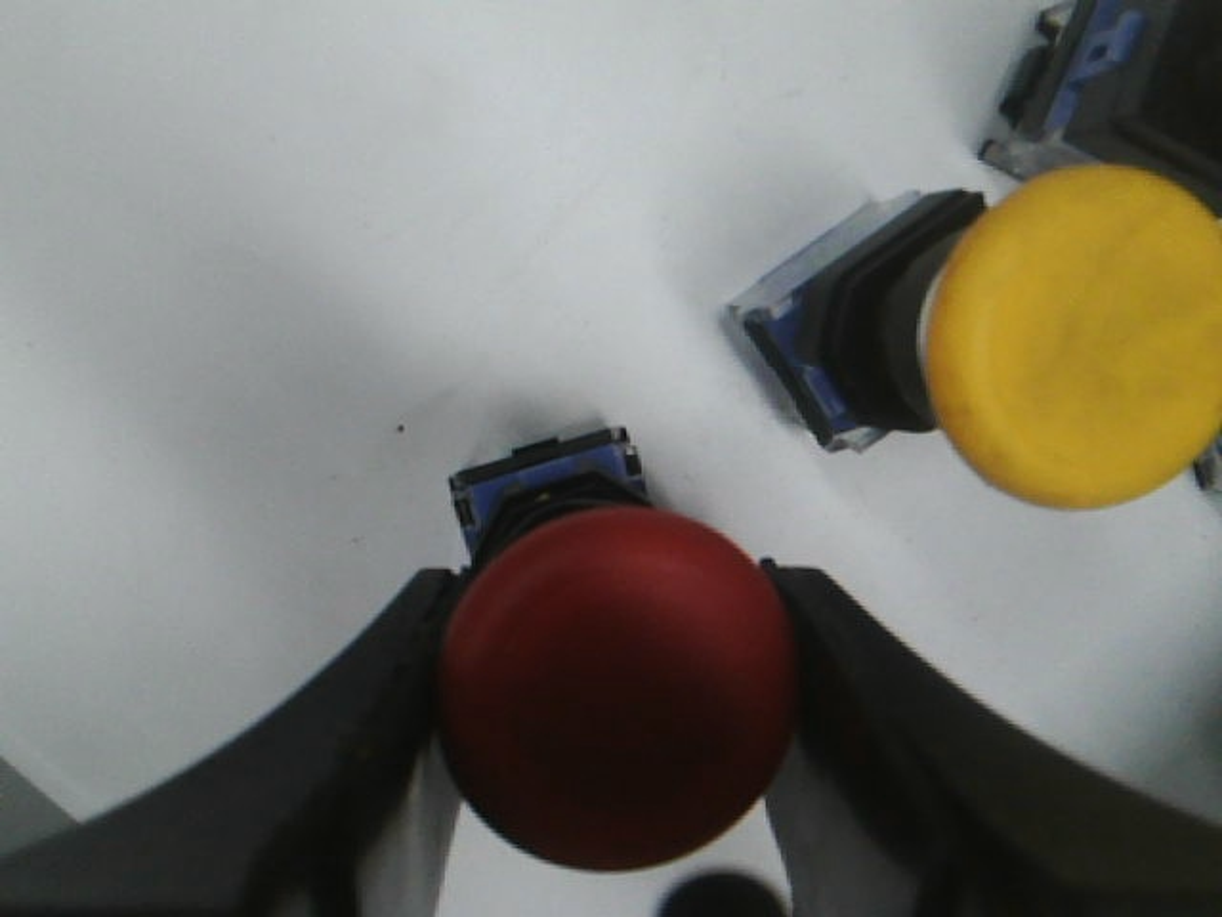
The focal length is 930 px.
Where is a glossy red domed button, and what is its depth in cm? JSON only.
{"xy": [621, 679], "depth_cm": 9.6}
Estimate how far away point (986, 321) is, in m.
0.099
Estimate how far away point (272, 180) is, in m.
0.154
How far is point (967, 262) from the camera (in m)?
0.101
